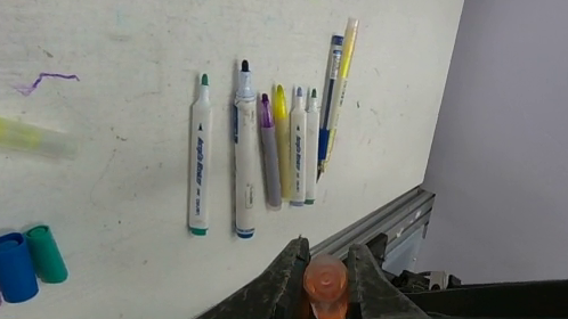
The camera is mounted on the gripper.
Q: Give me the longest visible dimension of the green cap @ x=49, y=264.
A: 3.1 cm
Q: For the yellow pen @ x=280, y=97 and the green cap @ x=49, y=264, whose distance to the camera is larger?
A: the yellow pen
